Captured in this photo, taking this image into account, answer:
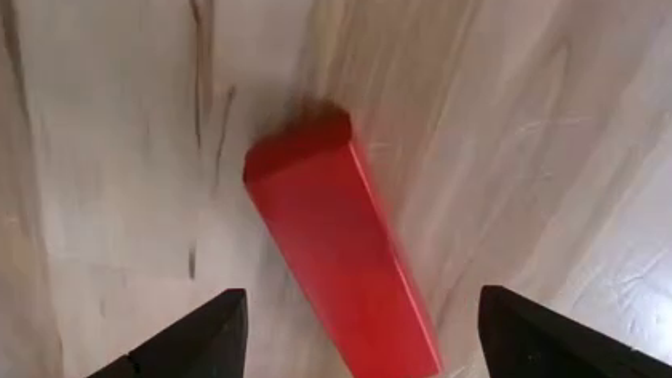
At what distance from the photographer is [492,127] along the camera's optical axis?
11.8cm

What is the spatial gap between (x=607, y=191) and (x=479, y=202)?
0.101 ft

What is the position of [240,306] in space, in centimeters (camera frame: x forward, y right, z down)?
(9.5, -1.8, 2.2)

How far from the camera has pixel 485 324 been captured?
4.02 inches

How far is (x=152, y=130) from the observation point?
0.117 metres

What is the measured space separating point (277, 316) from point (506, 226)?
69mm

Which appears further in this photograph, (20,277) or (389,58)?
(20,277)

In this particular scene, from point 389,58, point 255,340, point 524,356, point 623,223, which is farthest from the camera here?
point 255,340

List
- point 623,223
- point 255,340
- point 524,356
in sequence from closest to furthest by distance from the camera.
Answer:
point 524,356 → point 623,223 → point 255,340

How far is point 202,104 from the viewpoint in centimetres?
11.4

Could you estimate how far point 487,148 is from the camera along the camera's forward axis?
0.121 meters

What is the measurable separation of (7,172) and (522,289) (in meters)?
0.138

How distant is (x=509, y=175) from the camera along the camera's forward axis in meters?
0.125

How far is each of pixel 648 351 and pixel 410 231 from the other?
0.092 m

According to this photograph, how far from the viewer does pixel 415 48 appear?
0.356 ft

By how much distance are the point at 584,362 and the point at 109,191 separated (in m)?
0.108

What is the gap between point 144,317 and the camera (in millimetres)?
150

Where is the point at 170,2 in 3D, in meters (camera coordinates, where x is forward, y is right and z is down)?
(0.103, -0.033, -0.036)

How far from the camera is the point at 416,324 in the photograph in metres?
0.132

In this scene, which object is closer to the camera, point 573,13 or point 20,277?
point 573,13

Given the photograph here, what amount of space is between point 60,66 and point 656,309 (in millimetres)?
169

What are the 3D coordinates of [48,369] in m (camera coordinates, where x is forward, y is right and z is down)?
(0.163, -0.094, 0.059)

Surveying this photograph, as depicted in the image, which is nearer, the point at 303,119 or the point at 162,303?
the point at 303,119
